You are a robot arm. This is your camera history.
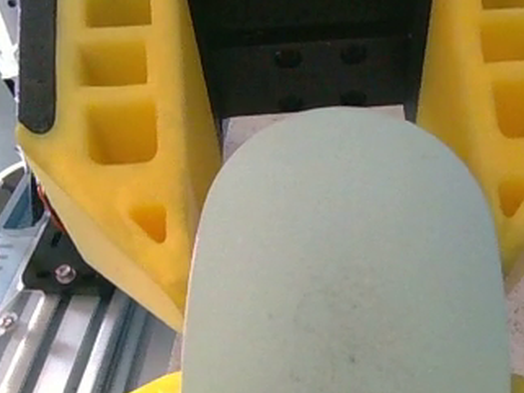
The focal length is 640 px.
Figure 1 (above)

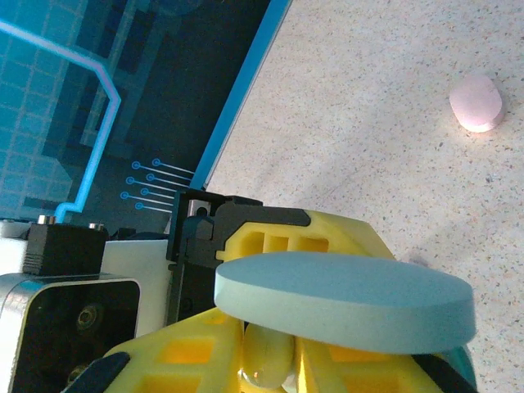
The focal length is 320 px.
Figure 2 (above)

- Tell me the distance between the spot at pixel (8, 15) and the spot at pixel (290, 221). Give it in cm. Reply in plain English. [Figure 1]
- I'd say 38.8 centimetres.
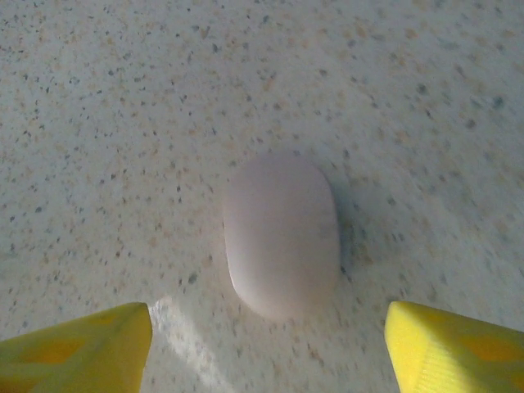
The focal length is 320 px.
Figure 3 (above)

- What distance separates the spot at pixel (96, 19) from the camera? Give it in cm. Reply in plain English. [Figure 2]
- Roughly 53.1 centimetres from the viewpoint.
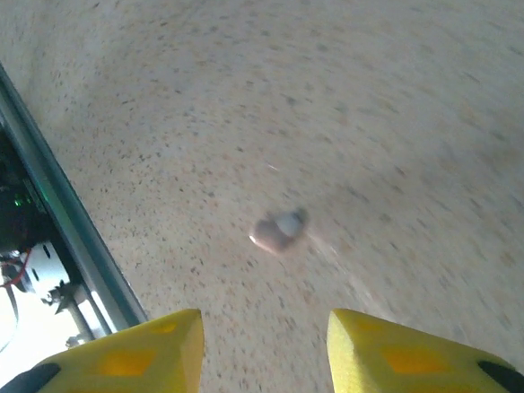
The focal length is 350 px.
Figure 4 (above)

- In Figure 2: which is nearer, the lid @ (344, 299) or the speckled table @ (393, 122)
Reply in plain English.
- Pretty sure it's the lid.
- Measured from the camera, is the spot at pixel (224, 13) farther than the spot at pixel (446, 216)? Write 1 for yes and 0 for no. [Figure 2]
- 1
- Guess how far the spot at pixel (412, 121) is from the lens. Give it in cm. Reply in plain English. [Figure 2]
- Estimated at 39.0 centimetres.
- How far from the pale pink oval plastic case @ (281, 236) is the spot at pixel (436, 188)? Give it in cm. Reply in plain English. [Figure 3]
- Looks like 6.3 centimetres.
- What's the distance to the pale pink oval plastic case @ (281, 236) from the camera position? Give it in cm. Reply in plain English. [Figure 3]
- Roughly 11.1 centimetres.
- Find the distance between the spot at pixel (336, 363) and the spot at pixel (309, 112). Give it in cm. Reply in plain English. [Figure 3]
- Close to 10.3 centimetres.
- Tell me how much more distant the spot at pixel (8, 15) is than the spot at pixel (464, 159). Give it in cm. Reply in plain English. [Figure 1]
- 31.4 centimetres behind.
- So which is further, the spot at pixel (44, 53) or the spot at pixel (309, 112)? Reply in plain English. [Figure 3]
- Probably the spot at pixel (44, 53).
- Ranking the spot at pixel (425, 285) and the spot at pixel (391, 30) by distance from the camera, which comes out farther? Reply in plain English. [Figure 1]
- Looks like the spot at pixel (391, 30).
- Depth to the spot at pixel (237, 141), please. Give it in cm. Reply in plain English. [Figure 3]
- About 14.3 centimetres.
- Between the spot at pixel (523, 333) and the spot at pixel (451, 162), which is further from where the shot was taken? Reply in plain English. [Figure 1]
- The spot at pixel (523, 333) is deeper.
